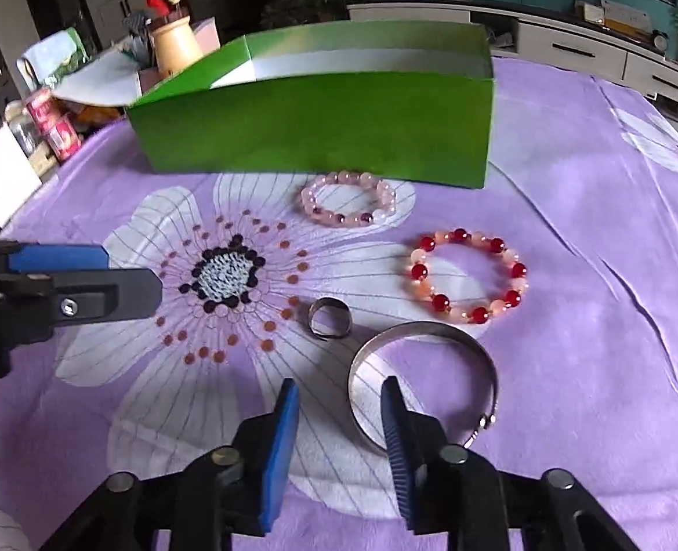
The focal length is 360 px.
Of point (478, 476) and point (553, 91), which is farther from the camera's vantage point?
point (553, 91)

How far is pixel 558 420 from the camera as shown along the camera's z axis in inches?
4.43

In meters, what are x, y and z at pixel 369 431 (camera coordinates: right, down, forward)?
(0.011, 0.059, 0.125)

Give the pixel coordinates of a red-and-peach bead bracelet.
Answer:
(466,275)

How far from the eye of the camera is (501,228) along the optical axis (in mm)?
184

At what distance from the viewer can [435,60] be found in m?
0.316

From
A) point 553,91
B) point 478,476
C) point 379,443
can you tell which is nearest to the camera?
point 478,476

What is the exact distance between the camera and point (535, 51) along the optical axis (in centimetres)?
130.0

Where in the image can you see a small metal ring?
(329, 319)

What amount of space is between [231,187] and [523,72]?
0.393m

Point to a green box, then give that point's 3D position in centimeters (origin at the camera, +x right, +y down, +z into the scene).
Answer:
(323, 123), at (-1.0, -9.3, 20.6)

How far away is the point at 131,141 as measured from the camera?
1.215 feet

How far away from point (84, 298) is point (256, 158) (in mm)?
178

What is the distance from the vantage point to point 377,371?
0.141m

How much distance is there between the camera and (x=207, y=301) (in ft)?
0.586

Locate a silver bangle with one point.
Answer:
(424, 384)

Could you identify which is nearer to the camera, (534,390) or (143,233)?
(534,390)

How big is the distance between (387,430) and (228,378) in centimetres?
7.9

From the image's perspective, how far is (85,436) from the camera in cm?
13.3

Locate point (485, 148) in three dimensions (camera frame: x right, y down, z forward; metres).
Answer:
(0.083, -0.074, 0.183)

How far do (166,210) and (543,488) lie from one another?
272mm

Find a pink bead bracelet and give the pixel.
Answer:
(349, 200)
